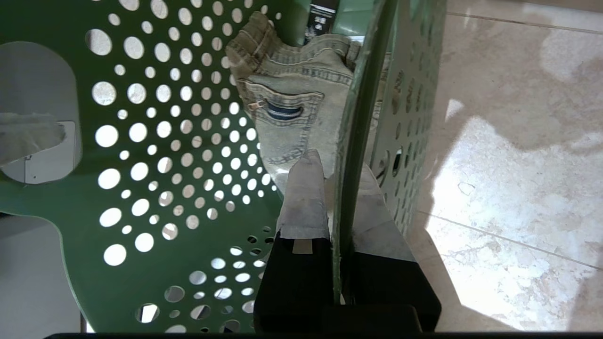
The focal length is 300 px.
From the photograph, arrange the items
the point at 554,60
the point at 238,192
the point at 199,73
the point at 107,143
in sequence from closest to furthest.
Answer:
the point at 107,143, the point at 199,73, the point at 238,192, the point at 554,60

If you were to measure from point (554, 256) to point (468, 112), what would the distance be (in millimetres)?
289

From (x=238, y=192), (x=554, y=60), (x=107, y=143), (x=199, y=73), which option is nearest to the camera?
(x=107, y=143)

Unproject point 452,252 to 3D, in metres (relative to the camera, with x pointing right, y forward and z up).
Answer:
(0.286, 0.567, -0.157)

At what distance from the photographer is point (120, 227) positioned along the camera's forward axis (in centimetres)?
25.5

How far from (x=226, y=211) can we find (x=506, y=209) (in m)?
0.48

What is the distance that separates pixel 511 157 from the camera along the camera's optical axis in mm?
508

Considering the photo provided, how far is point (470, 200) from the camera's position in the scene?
1.776 feet

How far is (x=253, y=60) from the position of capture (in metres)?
0.34

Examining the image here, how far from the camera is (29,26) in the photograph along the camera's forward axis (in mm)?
187

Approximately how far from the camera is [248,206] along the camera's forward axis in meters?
0.38

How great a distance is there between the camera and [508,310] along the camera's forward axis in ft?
1.80

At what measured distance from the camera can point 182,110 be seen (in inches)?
11.46

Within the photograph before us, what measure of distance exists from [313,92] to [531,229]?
1.521 feet

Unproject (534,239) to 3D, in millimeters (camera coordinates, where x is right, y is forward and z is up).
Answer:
(405, 517, -123)

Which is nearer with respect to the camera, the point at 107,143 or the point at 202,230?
the point at 107,143

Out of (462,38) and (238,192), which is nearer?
(238,192)

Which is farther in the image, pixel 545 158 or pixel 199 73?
pixel 545 158

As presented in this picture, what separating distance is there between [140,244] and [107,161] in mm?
79

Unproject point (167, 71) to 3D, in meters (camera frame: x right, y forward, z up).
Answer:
(-0.119, 0.268, 0.087)

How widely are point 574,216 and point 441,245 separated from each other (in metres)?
0.21

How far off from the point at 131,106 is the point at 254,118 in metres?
0.14

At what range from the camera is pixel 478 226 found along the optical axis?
0.54 meters
